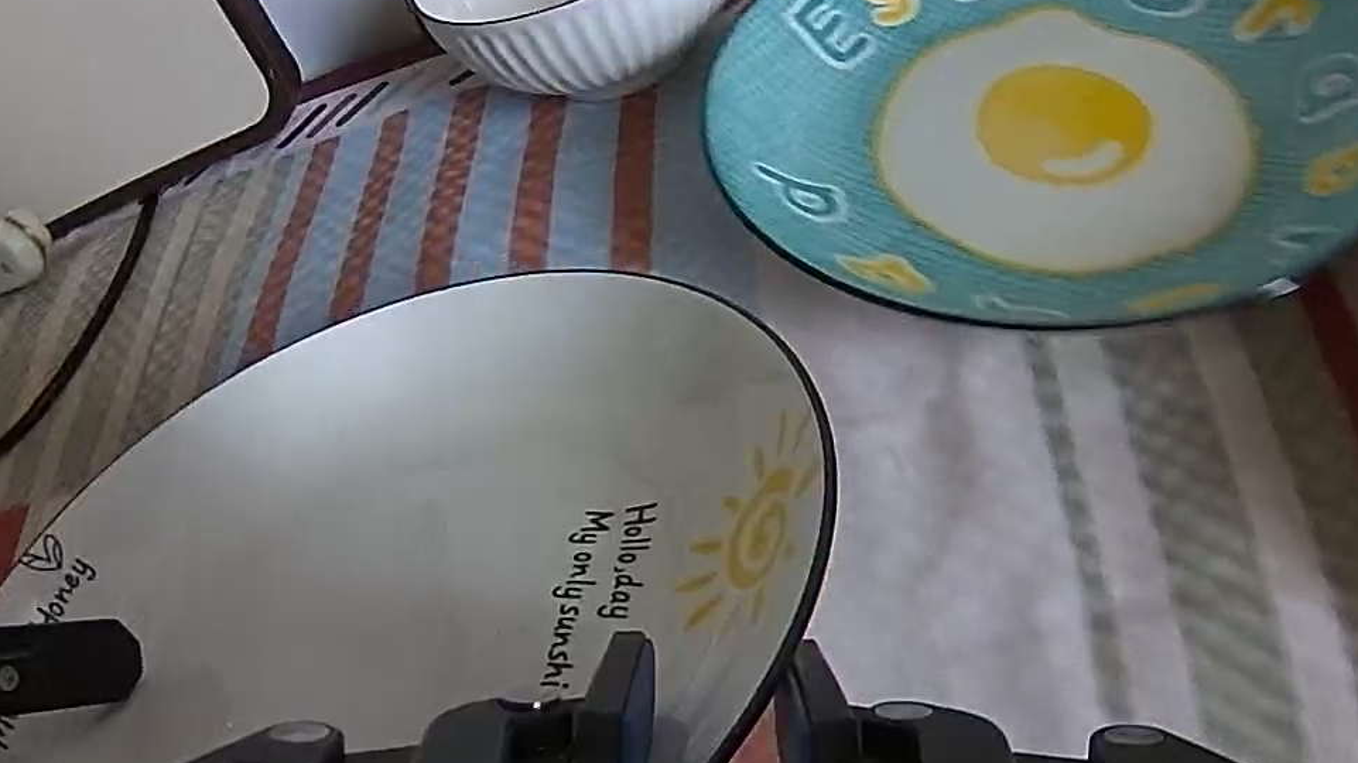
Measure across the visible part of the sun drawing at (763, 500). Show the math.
True span ≈ 3.6 cm
Edges: (705, 624), (806, 413)
Span in the image = √((806 - 705)² + (624 - 413)²) = 234 px
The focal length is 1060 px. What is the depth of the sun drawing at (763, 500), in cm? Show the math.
Distance = focal length × true span / span in the image = 1060 × 3.6 / 234 = 16.3 cm
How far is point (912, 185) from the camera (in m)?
0.284
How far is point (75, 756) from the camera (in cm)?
17.0
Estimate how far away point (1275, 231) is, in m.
0.234
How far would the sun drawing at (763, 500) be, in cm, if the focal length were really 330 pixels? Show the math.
Distance = focal length × true span / span in the image = 330 × 3.6 / 234 = 5.1 cm
